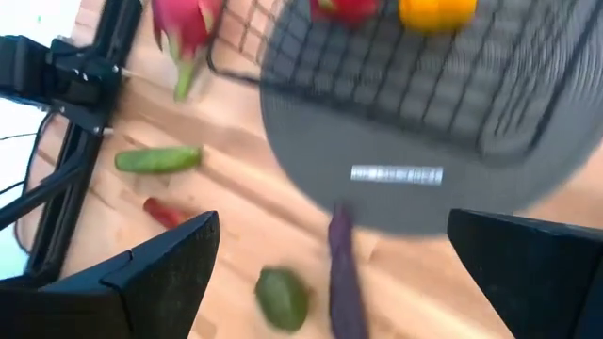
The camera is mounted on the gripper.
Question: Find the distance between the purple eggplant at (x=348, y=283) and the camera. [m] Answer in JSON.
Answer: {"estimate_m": 0.329}

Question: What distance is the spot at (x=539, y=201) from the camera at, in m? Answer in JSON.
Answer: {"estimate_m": 0.291}

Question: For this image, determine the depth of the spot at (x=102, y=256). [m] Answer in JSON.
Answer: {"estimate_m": 0.527}

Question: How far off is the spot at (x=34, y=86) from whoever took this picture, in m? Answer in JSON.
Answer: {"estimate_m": 0.425}

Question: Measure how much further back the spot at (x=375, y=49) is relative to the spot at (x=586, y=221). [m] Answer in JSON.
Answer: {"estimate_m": 0.078}

